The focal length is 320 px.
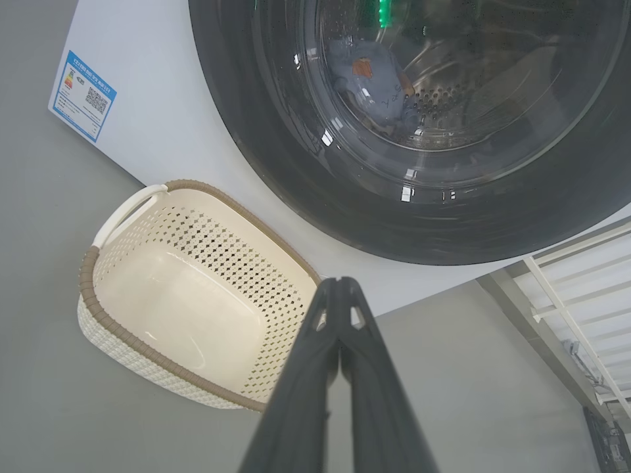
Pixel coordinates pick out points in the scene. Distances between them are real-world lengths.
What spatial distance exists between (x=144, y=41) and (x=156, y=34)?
1.9cm

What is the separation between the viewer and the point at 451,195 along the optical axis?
357 mm

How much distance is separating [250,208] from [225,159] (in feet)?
0.261

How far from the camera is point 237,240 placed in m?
0.493

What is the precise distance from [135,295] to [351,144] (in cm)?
35.3

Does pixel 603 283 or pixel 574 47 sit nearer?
pixel 574 47

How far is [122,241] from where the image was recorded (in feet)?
1.285

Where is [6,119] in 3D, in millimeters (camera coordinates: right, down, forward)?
(-399, -152, 427)

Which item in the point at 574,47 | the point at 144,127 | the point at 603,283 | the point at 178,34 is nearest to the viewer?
the point at 574,47

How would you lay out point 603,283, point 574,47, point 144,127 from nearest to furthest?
point 574,47
point 144,127
point 603,283

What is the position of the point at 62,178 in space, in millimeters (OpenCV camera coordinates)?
(-337, -78, 445)

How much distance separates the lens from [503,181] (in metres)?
0.326

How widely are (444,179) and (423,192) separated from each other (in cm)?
2.9

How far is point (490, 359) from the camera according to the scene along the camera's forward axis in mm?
1105

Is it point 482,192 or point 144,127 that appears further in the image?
point 144,127

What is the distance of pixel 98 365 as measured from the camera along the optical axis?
38.0 centimetres

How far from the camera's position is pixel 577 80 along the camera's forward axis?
0.869ft

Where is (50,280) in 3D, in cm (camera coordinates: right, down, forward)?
(-30.5, 5.1, 38.7)

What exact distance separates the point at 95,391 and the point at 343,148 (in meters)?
0.388

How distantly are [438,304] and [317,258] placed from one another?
669mm

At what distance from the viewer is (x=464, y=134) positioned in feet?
1.211

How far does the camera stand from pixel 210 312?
1.678ft
